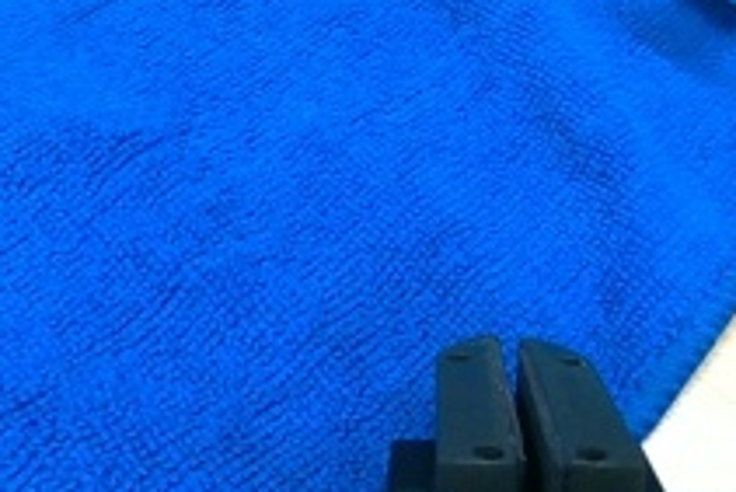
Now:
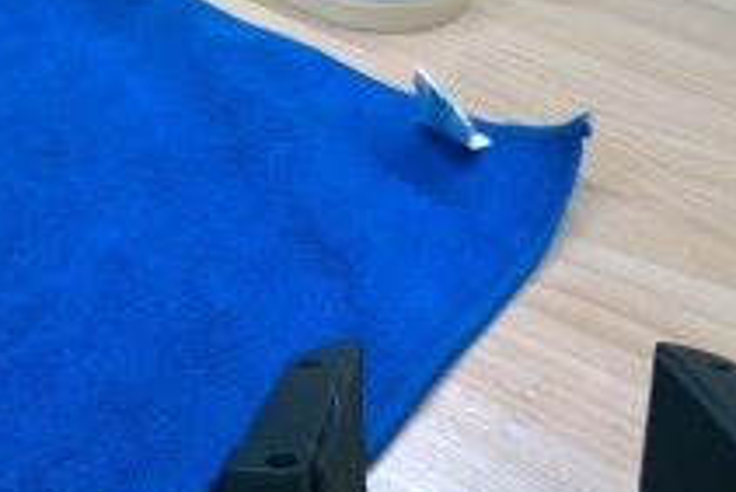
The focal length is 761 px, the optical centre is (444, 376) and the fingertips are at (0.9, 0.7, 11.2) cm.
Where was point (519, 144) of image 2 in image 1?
out of view
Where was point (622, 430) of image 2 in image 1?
out of view
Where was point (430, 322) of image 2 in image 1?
[715, 247]
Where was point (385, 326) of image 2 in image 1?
[663, 249]
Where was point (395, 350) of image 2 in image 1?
[677, 283]
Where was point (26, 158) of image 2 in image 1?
[196, 12]
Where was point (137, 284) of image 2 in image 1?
[343, 178]
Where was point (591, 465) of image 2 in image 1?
out of view
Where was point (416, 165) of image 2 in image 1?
[673, 33]
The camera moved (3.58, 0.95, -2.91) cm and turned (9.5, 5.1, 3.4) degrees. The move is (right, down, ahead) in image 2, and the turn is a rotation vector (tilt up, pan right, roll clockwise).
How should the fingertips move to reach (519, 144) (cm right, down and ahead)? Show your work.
Same point in image 1: out of view, so can't triangulate
Depth ≈ 21.6 cm
Right of the camera = (x − centre x) × depth / focal length = (519 − 444) × 21.6 / 761 = 2.1 cm
Down from the camera = (y − centre y) × depth / focal length = (144 − 376) × 21.6 / 761 = -6.6 cm
Offset = (right, down, depth) − fingertips = (2.1, -6.6, 21.6) − (0.9, 0.7, 11.2) = (1.2, -7.3, 10.4) cm
Between the fingers? no
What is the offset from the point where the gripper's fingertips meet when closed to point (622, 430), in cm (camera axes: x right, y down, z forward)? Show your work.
Same point in image 1: out of view, so can't triangulate
Depth ≈ 16.3 cm
Right of the camera = (x − centre x) × depth / focal length = (622 − 444) × 16.3 / 761 = 3.8 cm
Down from the camera = (y − centre y) × depth / focal length = (430 − 376) × 16.3 / 761 = 1.2 cm
Offset = (right, down, depth) − fingertips = (3.8, 1.2, 16.3) − (0.9, 0.7, 11.2) = (2.9, 0.5, 5.1) cm
Between the fingers? no
